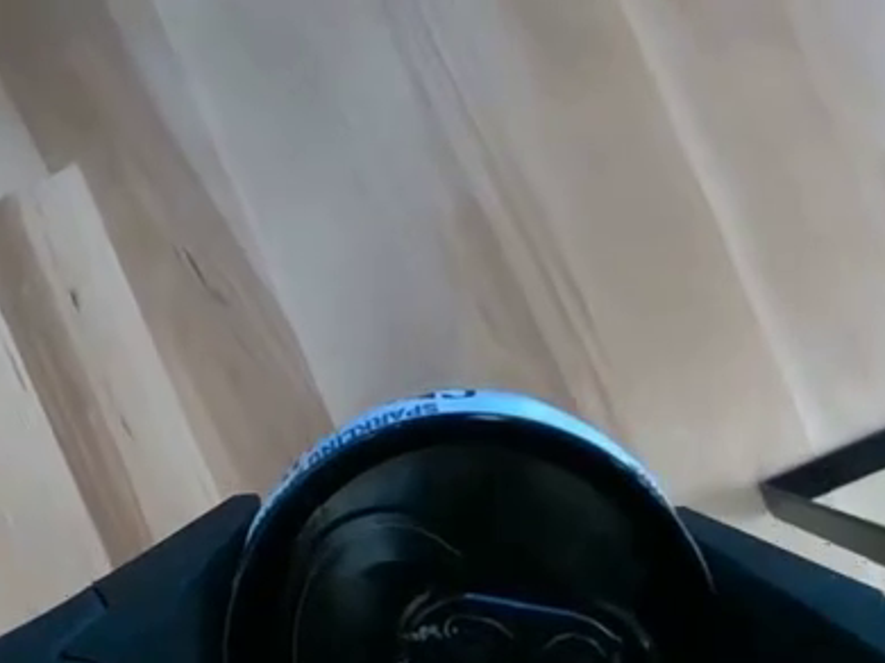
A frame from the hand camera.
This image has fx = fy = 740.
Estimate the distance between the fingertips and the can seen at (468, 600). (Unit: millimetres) About 30 millimeters straight-line.
